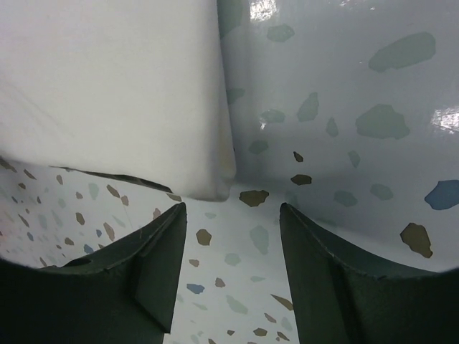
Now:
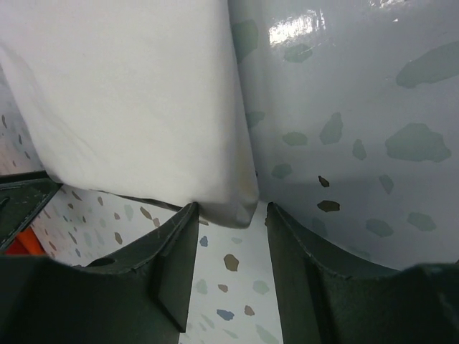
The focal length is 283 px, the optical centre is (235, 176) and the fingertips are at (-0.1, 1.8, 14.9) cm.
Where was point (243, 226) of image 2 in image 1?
[220, 200]
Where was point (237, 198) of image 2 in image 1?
[218, 174]
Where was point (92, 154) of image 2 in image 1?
[57, 128]
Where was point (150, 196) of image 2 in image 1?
[123, 171]
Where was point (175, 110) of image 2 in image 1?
[156, 83]
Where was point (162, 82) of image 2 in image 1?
[143, 53]
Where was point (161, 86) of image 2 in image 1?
[141, 57]
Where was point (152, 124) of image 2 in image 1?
[129, 97]
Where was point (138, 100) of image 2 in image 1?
[115, 72]
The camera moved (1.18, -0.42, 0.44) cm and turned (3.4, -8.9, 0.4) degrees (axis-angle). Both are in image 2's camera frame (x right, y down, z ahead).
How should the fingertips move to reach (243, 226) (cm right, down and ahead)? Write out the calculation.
Same point in image 1: (220, 200)
Lens distortion: small
With the camera's turn undone = (220, 200) rotated by (-3.4, 8.9, -0.4) degrees = (264, 217)
Disparity in x = 264 - 243 = 21 px
Pixels from centre = 264 - 235 = 29 px
Depth = (focal length * move right - pixels from centre * move ahead) / disparity = (283 * 1.18 - 29 * 0.44) / 21 = (333.94 - 12.76) / 21 = 321.18 / 21 = 15.3 cm
Right of the camera = (x - centre x) * depth / focal length = (243 - 235) * 15.3 / 283 = 0.4 cm
Down from the camera = (y - centre y) * depth / focal length = (226 - 176) * 15.3 / 283 = 2.7 cm
Offset = (right, down, depth) - fingertips = (0.4, 2.7, 15.3) - (-0.1, 1.8, 14.9) = (0.5, 0.9, 0.4) cm
Would closing now pinch that exact spot? yes
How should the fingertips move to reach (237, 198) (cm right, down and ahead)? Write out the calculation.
Same point in image 1: (218, 174)
Lens distortion: small
With the camera's turn undone = (218, 174) rotated by (-3.4, 8.9, -0.4) degrees = (262, 191)
Disparity in x = 262 - 237 = 25 px
Pixels from centre = 262 - 235 = 27 px
Depth = (focal length * move right - pixels from centre * move ahead) / disparity = (283 * 1.18 - 27 * 0.44) / 25 = (333.94 - 11.88) / 25 = 322.06 / 25 = 12.9 cm
Right of the camera = (x - centre x) * depth / focal length = (237 - 235) * 12.9 / 283 = 0.1 cm
Down from the camera = (y - centre y) * depth / focal length = (198 - 176) * 12.9 / 283 = 1.0 cm
Offset = (right, down, depth) - fingertips = (0.1, 1.0, 12.9) - (-0.1, 1.8, 14.9) = (0.2, -0.8, -2.0) cm
Would closing now pinch that exact spot? no
